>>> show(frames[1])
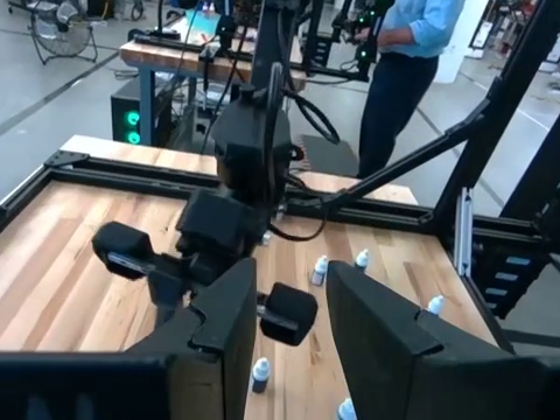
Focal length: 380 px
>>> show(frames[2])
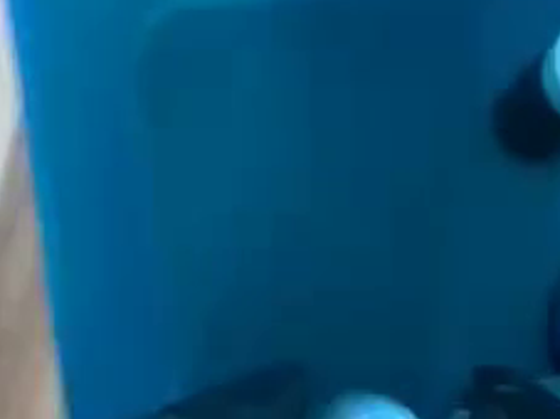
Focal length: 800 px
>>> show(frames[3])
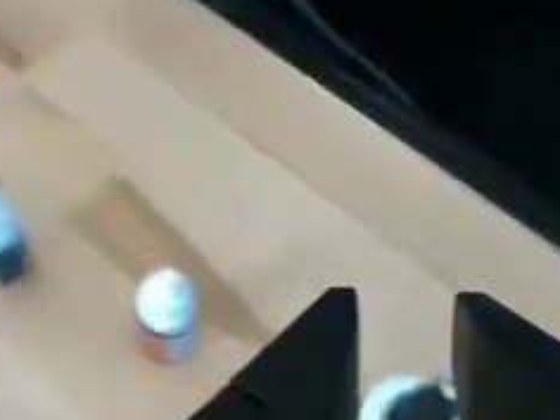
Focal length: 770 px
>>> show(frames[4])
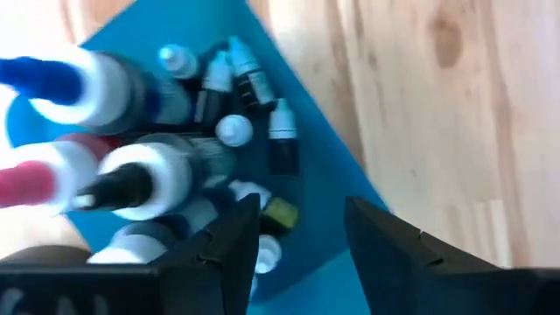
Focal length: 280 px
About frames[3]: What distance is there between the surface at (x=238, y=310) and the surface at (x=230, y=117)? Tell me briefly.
0.098 m or so.

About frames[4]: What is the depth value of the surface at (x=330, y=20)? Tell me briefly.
Around 0.183 m.

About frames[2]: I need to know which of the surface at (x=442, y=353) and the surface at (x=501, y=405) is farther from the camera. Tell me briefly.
Looks like the surface at (x=442, y=353).

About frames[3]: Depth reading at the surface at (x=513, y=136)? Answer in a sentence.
The surface at (x=513, y=136) sits about 0.748 m away.

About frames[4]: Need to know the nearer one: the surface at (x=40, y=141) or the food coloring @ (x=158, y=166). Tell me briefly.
The food coloring @ (x=158, y=166), by the look of it.

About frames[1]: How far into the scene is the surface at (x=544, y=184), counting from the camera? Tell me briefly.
Depth: 0.891 m.

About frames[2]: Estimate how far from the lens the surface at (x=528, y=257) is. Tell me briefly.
0.158 m.

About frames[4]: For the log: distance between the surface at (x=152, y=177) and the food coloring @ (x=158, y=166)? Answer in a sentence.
I get 0.005 m.

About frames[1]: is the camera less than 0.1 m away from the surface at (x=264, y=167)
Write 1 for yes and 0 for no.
0

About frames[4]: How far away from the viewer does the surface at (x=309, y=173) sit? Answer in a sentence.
It's 0.193 m away.

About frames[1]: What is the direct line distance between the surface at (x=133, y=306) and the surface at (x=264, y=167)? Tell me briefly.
Somewhere around 0.291 m.

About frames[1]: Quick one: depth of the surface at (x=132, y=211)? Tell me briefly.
Around 0.639 m.

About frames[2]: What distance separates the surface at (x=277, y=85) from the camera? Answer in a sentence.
I'd estimate 0.161 m.

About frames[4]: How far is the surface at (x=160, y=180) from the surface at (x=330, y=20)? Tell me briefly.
Roughly 0.145 m in a straight line.

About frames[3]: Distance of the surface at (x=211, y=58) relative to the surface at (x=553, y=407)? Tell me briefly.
Just about 0.323 m.

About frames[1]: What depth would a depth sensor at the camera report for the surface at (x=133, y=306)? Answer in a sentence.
The camera is 0.476 m from the surface at (x=133, y=306).

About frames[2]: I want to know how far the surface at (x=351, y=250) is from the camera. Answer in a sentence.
It's roughly 0.156 m from the lens.

